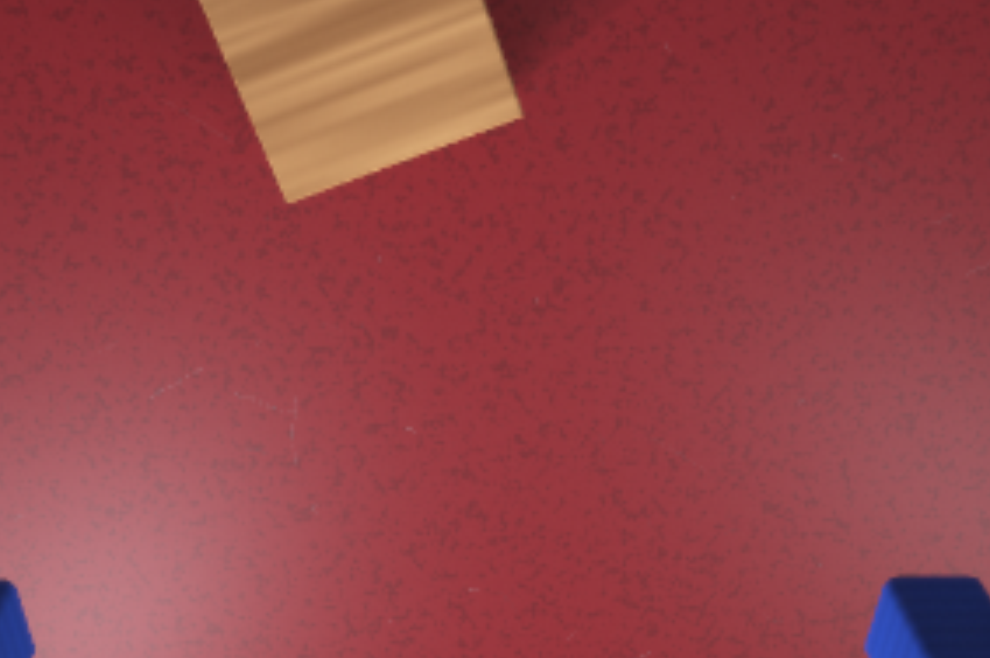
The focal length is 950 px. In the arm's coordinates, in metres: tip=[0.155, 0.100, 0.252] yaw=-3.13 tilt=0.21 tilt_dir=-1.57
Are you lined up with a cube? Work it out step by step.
Cube: at (355, 29)
Spot straight below the gripper: (451, 233)
Offset right in the picture: about -0.018 m
Offset up in the picture: about 0.052 m
Picture right, in the arm's axes = (cos(yaw), sin(yaw)) = (cos(-3.13), sin(-3.13)) = (-1.000, -0.012)
Picture up, in the arm's axes = (-sin(yaw), cos(yaw)) = (0.012, -1.000)
Move = offset right * picture right + offset up * picture up = -0.018 * (-1.000, -0.012) + 0.052 * (0.012, -1.000) = (0.019, -0.052) m
Goal = tip + move = (0.155, 0.100) + (0.019, -0.052) = (0.174, 0.048) m
Distance to move = sqrt(0.019^2 + (-0.052)^2) = 0.055 m
Lined up (within 0.02 m)? 0.055 >= 0.02, so no
